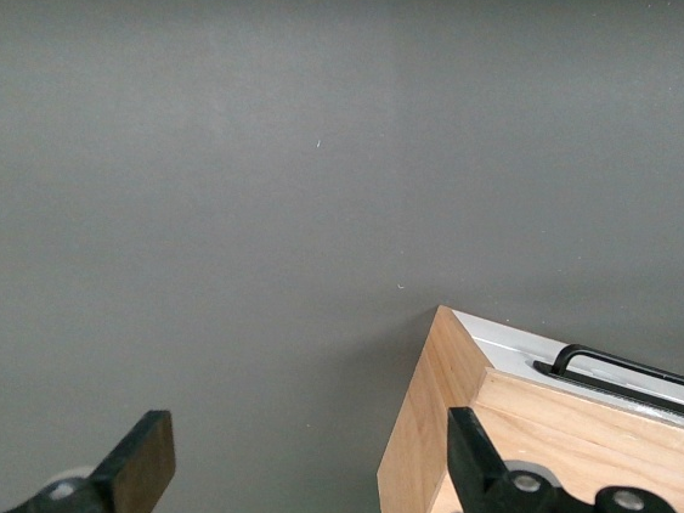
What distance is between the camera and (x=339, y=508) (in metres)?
0.664

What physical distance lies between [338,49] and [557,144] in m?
0.287

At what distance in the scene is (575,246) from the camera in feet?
1.948

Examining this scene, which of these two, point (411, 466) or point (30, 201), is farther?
point (30, 201)

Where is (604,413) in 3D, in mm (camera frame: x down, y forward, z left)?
(137, 405, -228)

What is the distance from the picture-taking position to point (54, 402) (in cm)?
63.8

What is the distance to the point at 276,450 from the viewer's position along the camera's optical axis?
25.52 inches

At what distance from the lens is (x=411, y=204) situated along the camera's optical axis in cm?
58.6

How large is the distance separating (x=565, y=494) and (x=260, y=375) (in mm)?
554

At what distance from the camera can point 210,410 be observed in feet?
2.094

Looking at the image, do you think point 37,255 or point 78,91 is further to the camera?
point 37,255

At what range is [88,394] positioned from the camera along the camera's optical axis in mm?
636

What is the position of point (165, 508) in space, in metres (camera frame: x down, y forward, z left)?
(0.362, 0.667, 0.253)

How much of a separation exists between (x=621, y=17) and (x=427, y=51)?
22.8cm

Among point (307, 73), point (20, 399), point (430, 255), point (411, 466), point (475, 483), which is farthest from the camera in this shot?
point (20, 399)

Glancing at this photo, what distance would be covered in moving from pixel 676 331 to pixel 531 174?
0.288 meters

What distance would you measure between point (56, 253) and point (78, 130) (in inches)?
6.25

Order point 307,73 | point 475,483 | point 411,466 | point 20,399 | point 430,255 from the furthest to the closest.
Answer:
point 20,399
point 430,255
point 307,73
point 411,466
point 475,483

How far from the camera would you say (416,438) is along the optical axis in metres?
0.532

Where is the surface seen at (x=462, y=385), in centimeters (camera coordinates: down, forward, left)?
(12.2, 44.4, -11.4)

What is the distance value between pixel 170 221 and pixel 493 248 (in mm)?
409

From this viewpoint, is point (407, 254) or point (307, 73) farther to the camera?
point (407, 254)

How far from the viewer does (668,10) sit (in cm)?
54.3
